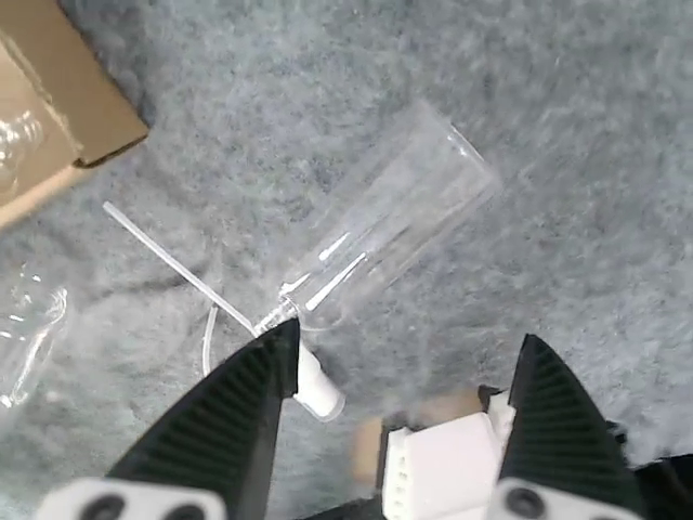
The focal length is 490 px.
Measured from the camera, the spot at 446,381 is 247 mm away.
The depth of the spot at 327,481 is 276 mm.
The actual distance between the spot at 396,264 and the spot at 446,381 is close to 71 mm.
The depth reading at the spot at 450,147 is 197 mm.
